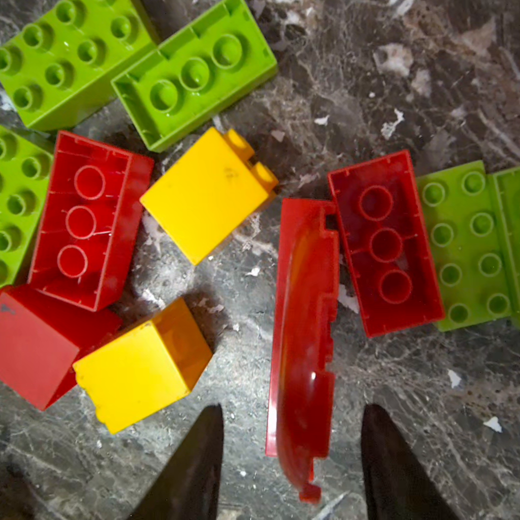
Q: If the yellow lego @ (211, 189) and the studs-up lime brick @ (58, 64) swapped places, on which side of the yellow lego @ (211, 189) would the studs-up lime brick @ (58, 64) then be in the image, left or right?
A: right
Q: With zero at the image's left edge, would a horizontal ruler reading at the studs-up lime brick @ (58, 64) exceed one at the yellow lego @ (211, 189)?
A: no
